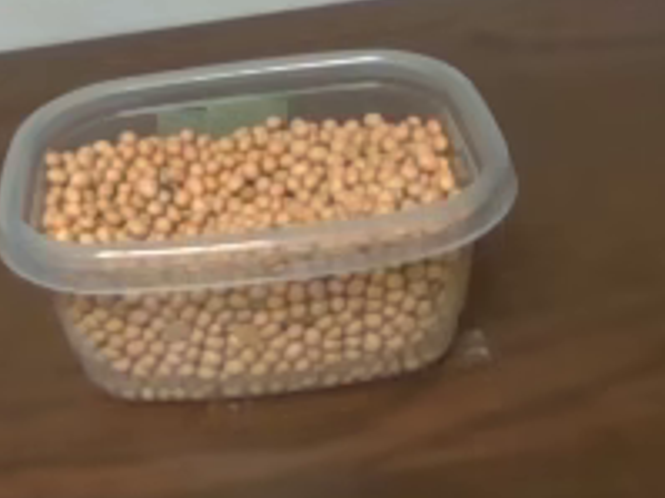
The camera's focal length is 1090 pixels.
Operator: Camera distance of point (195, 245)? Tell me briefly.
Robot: The range from the camera to point (195, 245) is 30.3 cm.
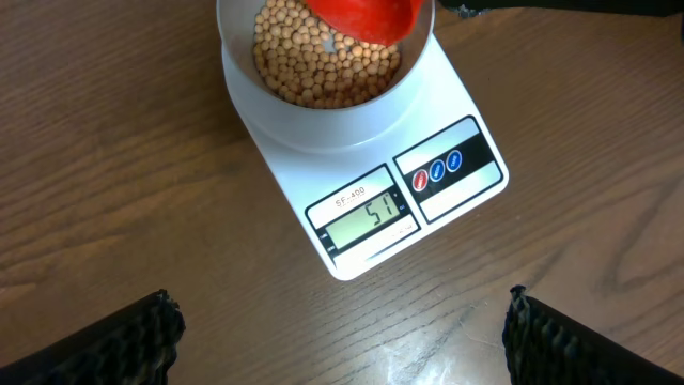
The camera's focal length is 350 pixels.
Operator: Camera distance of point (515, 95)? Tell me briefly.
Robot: The range from the camera to point (515, 95) is 27.7 cm.
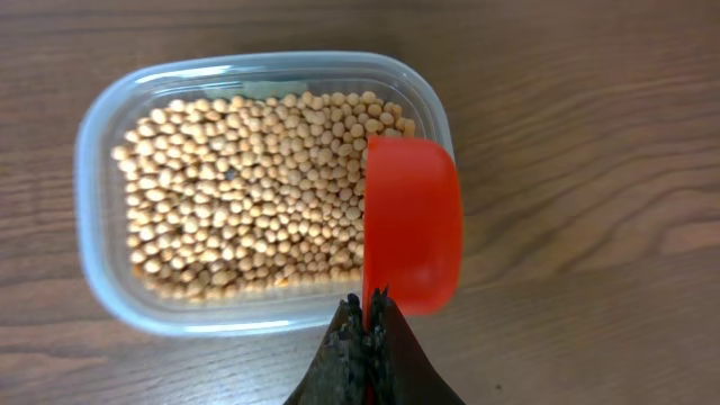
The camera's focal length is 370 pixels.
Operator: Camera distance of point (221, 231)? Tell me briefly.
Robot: The range from the camera to point (221, 231) is 17.4 cm.
